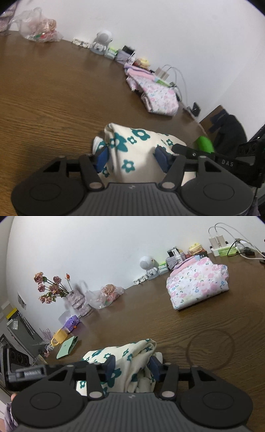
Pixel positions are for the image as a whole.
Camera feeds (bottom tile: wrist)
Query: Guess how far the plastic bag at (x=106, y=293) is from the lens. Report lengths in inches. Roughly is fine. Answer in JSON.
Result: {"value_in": 28}
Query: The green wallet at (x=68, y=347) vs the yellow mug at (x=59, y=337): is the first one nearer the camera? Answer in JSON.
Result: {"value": true}
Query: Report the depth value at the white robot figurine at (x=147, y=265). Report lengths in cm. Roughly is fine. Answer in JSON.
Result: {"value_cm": 60}
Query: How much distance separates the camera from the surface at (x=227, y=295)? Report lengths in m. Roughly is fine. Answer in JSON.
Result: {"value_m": 0.20}
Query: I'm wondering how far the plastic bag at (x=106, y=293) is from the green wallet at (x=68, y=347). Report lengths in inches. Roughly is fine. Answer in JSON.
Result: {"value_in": 15}
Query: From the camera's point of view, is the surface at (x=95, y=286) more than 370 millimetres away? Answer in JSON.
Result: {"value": true}
